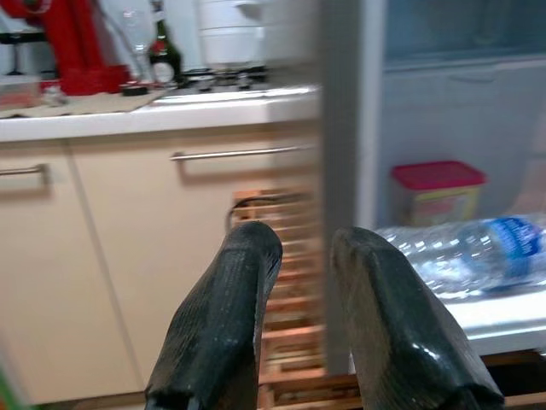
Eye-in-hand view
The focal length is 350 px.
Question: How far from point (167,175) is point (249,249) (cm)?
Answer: 60.9 cm

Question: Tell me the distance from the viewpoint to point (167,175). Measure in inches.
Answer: 25.6 in

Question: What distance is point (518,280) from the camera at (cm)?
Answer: 28.6 cm

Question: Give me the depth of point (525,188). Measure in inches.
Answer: 17.7 in

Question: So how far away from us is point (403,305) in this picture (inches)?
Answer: 2.4 in

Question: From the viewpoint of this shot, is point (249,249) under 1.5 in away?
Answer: No

